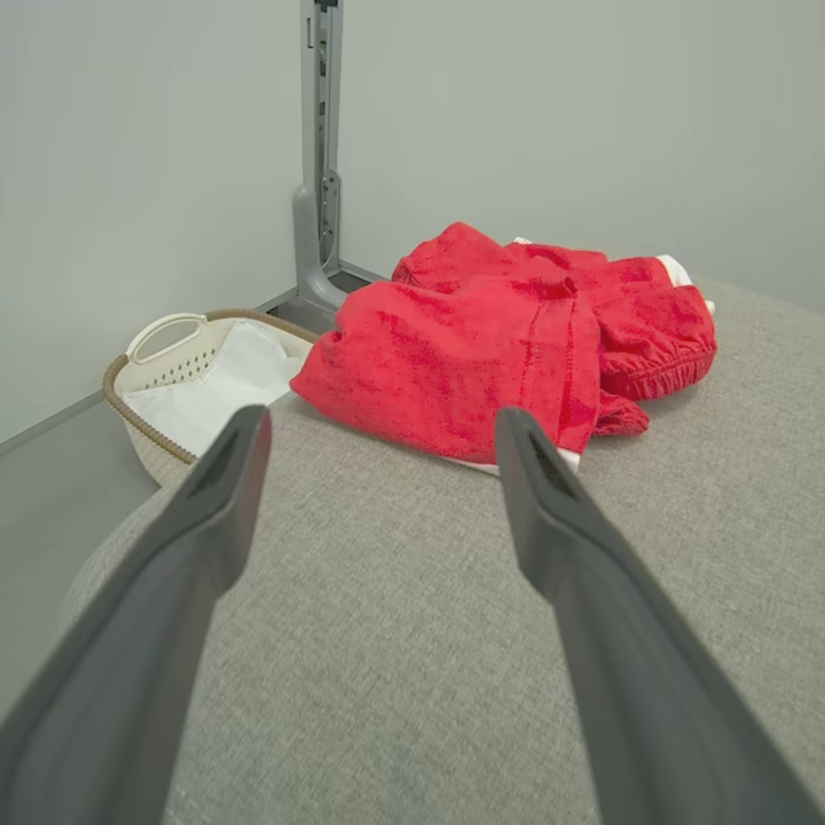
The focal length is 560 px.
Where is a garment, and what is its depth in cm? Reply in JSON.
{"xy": [511, 334], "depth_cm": 26.8}
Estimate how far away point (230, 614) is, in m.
0.211
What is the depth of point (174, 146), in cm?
64.9
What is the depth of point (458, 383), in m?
0.261
